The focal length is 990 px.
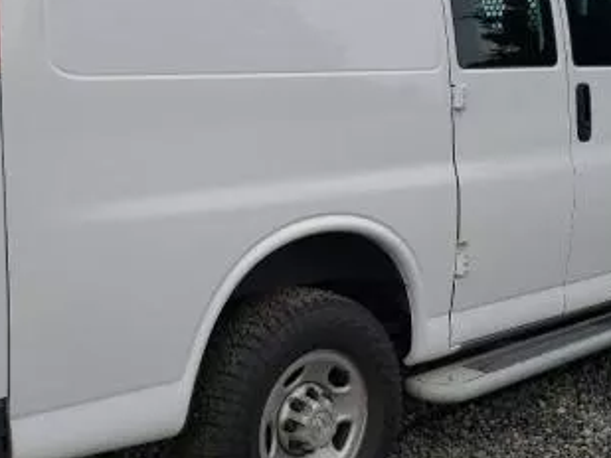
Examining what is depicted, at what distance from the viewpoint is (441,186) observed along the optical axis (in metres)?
3.41

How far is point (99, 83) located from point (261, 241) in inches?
27.1

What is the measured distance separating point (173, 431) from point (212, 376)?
20cm

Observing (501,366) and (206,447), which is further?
(501,366)

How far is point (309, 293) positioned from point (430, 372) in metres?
0.77

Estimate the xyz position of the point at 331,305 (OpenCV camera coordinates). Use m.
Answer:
(0.08, 0.24, 3.10)

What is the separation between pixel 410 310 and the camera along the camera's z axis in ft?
11.3

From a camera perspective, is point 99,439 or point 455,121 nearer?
point 99,439

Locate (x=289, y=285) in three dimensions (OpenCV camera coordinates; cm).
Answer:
(-5, 18, 315)

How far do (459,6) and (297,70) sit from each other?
0.80m

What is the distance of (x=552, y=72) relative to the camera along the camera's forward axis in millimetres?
3795

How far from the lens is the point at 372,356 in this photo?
126 inches

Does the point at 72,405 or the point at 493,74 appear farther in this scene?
the point at 493,74

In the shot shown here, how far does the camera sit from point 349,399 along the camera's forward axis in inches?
128

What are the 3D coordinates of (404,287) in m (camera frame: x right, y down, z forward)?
(0.34, 0.20, 3.42)

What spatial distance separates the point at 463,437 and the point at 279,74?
1828 millimetres

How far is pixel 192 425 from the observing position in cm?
292

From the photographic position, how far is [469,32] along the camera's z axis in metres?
3.50

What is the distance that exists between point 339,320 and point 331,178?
443 millimetres

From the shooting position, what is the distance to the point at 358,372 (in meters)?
3.22

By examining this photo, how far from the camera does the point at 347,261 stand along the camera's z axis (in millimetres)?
3306
